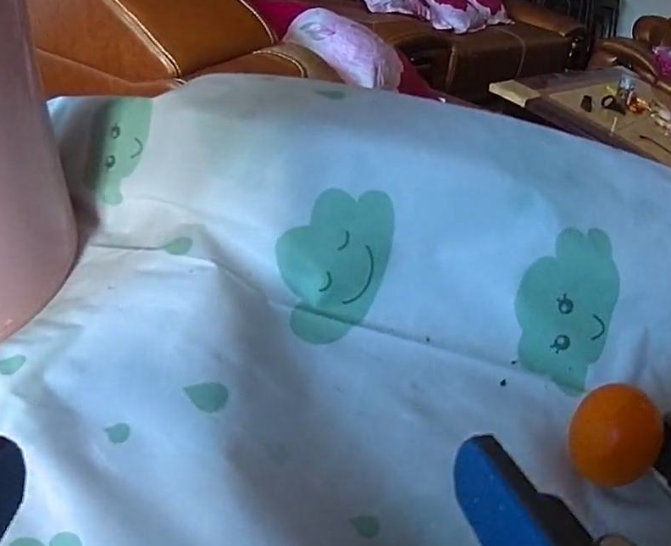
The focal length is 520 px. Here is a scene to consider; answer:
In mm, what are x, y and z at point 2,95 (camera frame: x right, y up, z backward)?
(-111, 63, -143)

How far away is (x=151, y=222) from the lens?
0.711 ft

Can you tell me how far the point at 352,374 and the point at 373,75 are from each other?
3.492 feet

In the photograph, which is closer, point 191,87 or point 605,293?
point 605,293

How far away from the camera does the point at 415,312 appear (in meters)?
0.200

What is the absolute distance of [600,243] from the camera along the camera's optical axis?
0.187 meters

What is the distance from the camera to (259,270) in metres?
0.205

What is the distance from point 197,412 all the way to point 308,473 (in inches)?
1.52

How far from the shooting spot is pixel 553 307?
0.192m

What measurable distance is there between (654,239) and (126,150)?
235 mm

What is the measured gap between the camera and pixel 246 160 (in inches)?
8.09

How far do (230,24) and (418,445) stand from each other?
0.968 metres

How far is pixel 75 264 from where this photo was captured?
20.8 centimetres

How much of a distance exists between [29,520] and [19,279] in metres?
0.096

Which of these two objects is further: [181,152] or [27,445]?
[181,152]

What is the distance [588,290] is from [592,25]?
3.951 meters

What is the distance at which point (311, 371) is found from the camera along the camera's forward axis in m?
0.178

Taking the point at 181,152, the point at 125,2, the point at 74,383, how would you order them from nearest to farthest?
the point at 74,383 < the point at 181,152 < the point at 125,2

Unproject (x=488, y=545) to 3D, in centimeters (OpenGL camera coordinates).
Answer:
(3.3, -5.4, -9.2)

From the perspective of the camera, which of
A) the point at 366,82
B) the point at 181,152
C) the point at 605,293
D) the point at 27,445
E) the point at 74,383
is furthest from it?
the point at 366,82

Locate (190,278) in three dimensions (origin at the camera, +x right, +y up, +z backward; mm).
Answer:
(-55, -2, -193)

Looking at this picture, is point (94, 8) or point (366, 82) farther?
point (366, 82)

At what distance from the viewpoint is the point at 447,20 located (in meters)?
2.190
